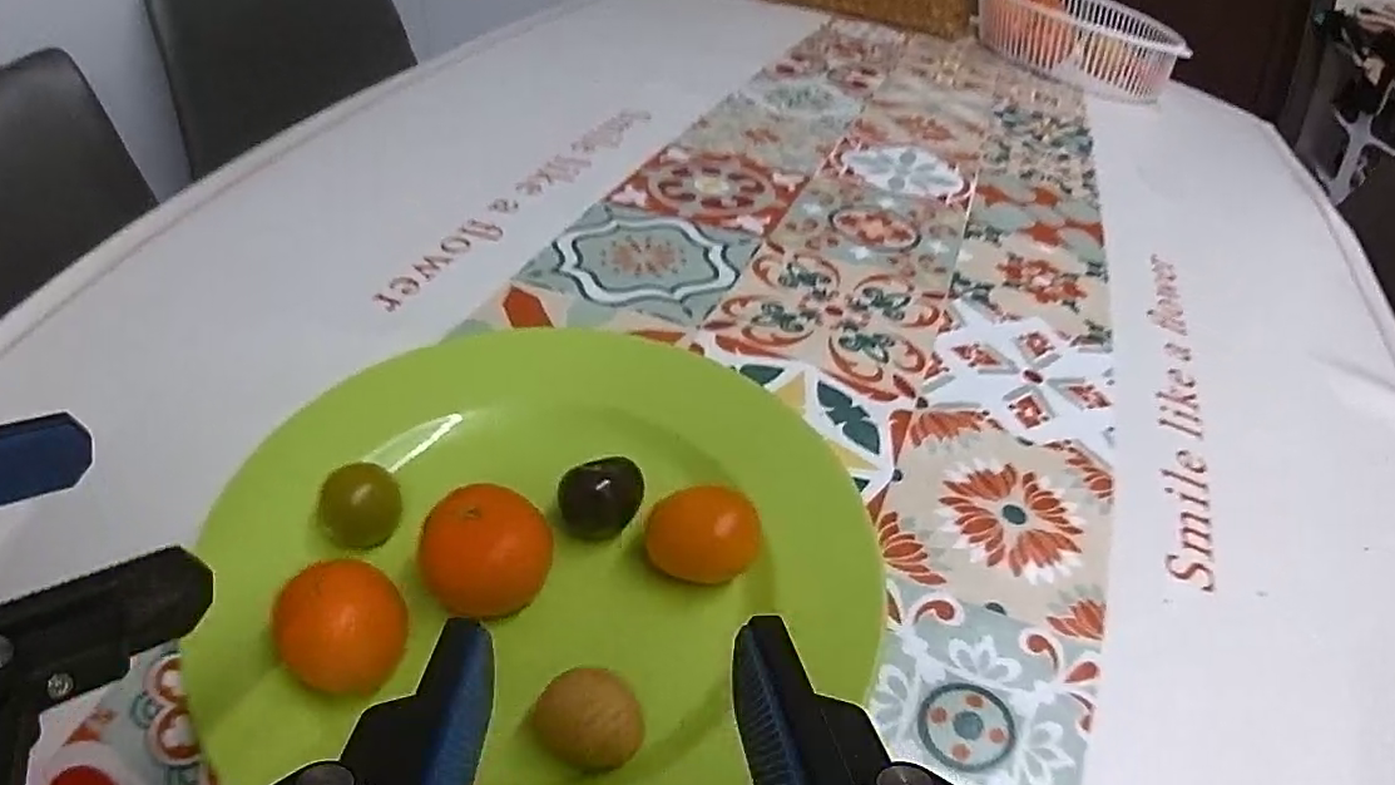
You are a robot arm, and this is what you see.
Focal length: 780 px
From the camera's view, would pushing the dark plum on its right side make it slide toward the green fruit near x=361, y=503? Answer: yes
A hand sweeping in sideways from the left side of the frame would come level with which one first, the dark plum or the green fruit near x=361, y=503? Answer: the green fruit
